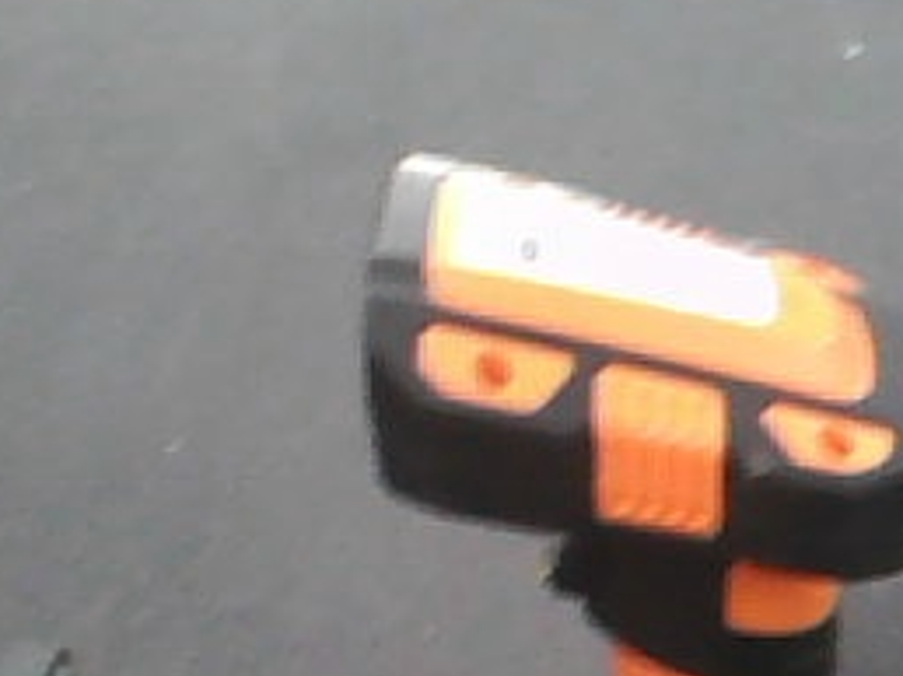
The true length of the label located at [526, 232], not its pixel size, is 5.8 centimetres.
